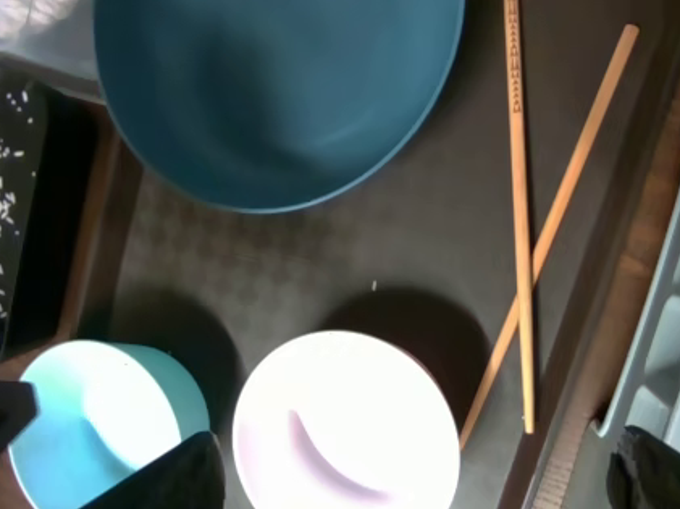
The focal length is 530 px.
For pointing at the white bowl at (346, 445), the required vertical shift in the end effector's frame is down.
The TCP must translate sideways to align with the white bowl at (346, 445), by 4 cm to the left.
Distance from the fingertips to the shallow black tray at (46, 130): 32 cm.
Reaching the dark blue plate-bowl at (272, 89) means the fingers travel 8 cm to the left, 5 cm up and 26 cm forward.
